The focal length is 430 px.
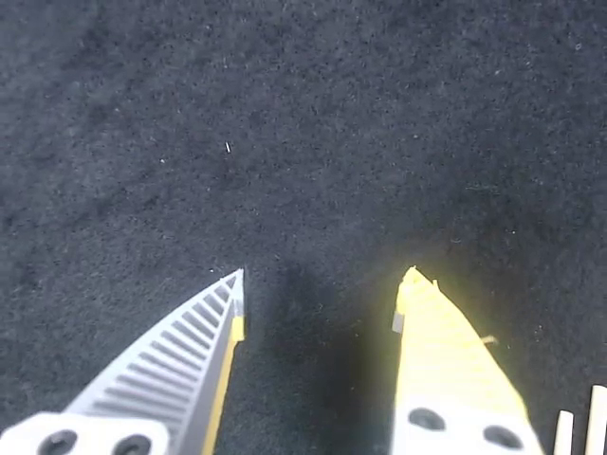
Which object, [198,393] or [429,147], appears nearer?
[198,393]

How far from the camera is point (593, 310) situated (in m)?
0.162

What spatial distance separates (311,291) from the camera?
150 mm

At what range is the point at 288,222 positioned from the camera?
147mm

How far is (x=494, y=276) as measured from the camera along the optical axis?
157 millimetres

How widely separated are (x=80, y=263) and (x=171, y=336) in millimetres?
60

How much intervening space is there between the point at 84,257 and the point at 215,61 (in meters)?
0.077

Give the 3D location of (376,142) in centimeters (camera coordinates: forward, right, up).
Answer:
(14.8, 2.9, 2.7)

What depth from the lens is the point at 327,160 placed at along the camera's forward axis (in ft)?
0.483

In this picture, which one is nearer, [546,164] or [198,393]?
[198,393]

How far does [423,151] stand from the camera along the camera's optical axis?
15.1cm

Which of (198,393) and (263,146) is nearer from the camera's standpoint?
(198,393)

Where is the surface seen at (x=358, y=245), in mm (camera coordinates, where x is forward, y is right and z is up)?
(150, 23, -8)

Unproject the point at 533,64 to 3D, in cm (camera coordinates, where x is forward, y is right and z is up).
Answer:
(15.3, 8.5, 5.5)

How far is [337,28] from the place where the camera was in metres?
0.144

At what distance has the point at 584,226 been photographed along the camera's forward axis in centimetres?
15.9

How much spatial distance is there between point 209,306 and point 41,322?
0.069 metres

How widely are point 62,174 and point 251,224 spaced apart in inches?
2.47

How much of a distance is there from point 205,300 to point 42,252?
0.212 feet

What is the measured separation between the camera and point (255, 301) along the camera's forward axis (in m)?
0.148

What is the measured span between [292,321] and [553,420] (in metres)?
0.108

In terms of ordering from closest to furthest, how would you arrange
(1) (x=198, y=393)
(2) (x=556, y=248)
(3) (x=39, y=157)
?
(1) (x=198, y=393) < (3) (x=39, y=157) < (2) (x=556, y=248)

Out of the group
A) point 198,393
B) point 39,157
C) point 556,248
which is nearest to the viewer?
point 198,393
